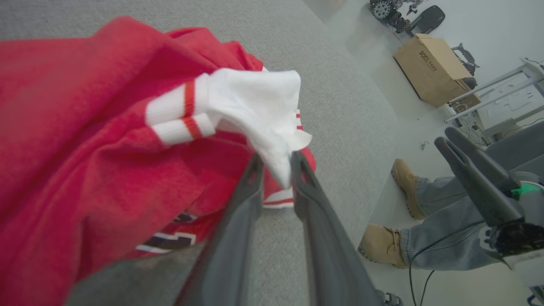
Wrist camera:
[request] Depth estimate for the cardboard box, please. Give it in meters.
[reply] approx. 1.73 m
[request] More than 1 m wide: is that true of the cardboard box?
[reply] no
